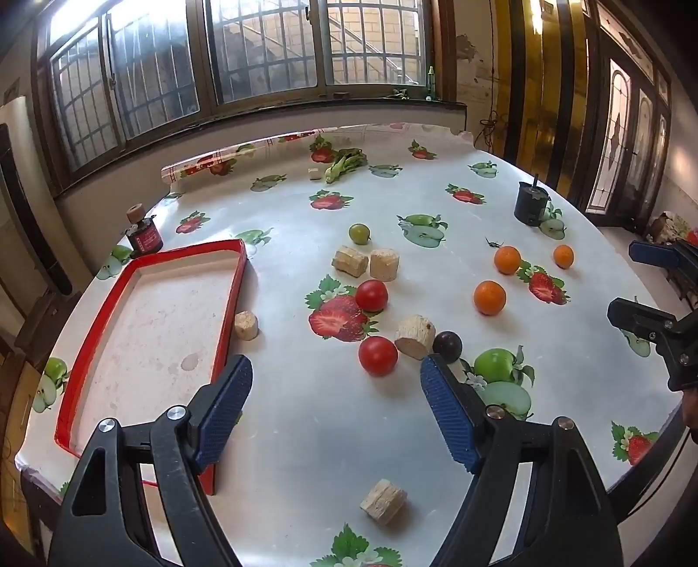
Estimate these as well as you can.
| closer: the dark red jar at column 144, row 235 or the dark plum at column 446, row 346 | The dark plum |
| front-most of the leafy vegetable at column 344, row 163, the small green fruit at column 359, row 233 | The small green fruit |
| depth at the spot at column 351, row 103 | 112.4 centimetres |
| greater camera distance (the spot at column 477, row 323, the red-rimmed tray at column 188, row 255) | The red-rimmed tray at column 188, row 255 |
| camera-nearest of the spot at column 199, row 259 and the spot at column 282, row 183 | The spot at column 199, row 259 |
